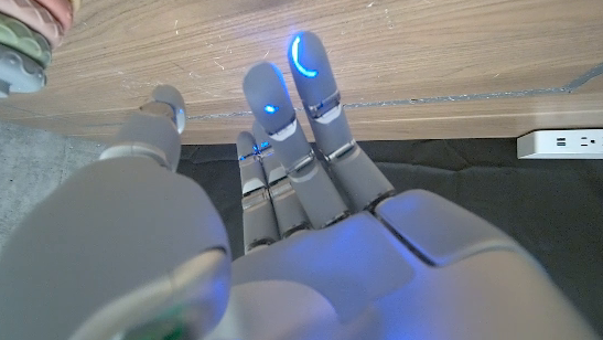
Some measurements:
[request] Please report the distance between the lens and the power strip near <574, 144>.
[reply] 496 mm
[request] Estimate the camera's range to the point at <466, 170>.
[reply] 597 mm
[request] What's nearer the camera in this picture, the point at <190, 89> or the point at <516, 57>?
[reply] the point at <516, 57>
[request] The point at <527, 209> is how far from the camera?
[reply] 554 mm
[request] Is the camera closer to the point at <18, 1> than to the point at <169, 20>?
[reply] yes
